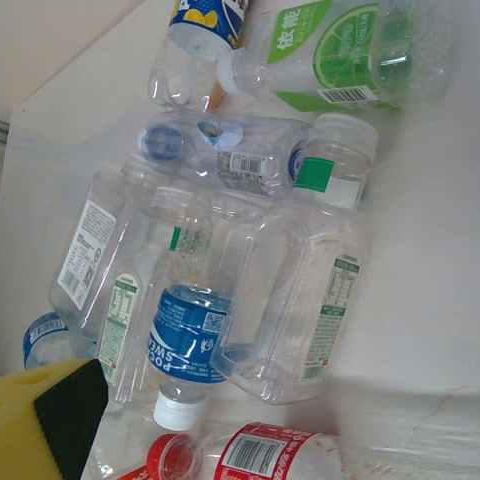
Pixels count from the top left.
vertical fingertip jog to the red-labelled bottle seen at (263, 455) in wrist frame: Down: 0.116 metres.
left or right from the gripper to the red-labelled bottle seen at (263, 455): Left.
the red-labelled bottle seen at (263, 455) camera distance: 0.200 metres.
